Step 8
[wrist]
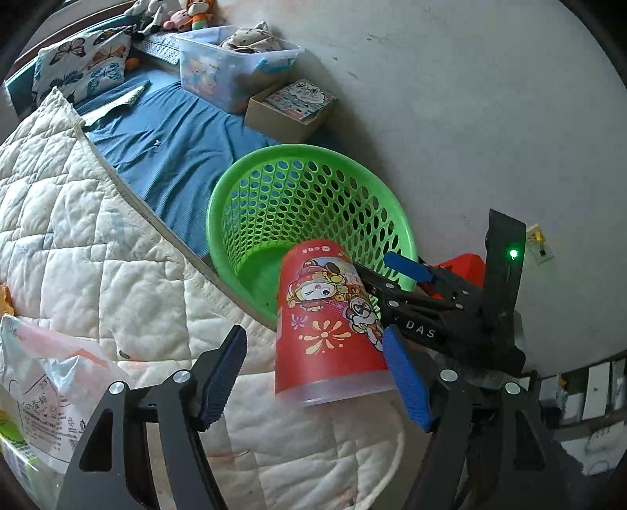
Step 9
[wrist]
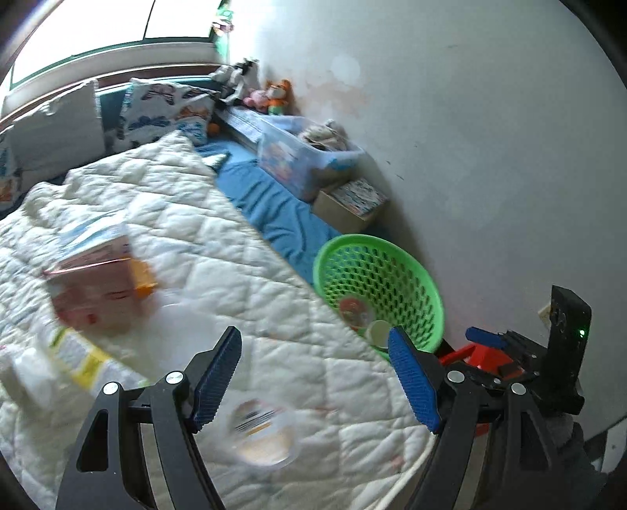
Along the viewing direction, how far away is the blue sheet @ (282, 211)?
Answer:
35.8 inches
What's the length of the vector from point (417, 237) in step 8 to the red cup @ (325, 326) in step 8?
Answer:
38.9 inches
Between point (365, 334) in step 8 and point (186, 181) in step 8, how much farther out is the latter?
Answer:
16.6 inches
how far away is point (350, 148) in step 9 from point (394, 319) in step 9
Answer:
31.3 inches
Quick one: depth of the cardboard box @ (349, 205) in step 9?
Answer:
37.6 inches
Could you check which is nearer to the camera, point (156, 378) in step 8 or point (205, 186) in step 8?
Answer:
point (156, 378) in step 8
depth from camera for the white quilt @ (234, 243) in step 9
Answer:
12.5 inches
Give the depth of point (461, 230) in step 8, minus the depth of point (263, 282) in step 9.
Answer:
21.6 inches
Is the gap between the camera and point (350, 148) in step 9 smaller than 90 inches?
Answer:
yes
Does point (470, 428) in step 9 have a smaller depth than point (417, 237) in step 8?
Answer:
yes
